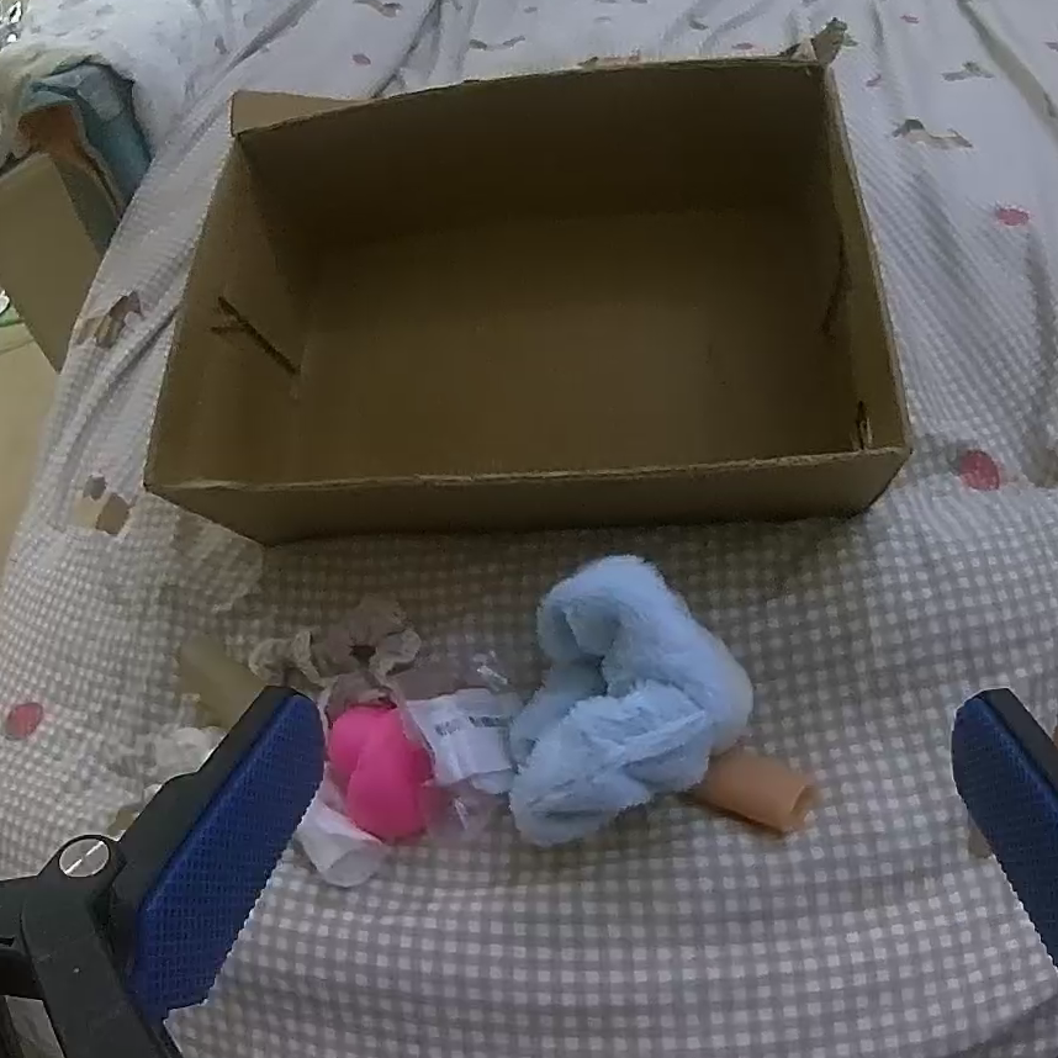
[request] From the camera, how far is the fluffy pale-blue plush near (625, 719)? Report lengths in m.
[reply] It's about 0.209 metres away.
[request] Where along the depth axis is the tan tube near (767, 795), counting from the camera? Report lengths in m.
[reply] 0.228 metres from the camera.
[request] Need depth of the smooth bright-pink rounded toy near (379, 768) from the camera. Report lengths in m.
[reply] It's about 0.222 metres away.
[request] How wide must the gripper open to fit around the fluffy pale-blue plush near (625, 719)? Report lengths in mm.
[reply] Probably around 78 millimetres.
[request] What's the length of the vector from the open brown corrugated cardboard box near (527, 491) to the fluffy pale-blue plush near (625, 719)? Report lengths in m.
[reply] ~0.085 metres
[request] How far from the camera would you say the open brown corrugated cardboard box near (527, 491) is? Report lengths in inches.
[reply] That's 10.0 inches.
